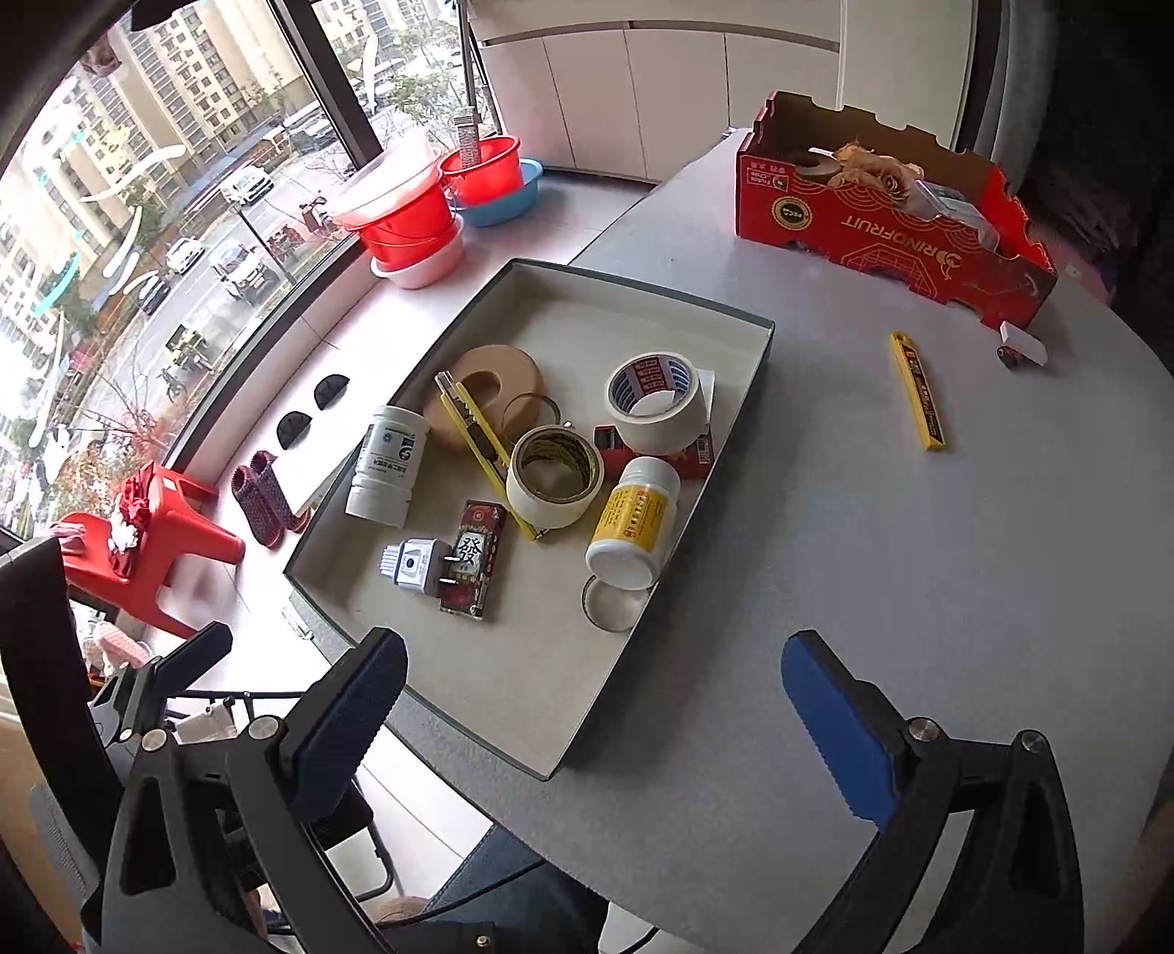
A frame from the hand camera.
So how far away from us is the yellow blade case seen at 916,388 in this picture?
It's about 24.6 cm away.

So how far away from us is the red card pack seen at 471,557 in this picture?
It's about 24.5 cm away.

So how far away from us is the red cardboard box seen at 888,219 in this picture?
It's about 24.4 cm away.

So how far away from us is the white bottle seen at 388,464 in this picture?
It's about 24.4 cm away.

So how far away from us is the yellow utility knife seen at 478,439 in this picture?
It's about 25.8 cm away.

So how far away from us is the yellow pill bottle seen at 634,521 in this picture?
It's about 20.1 cm away.

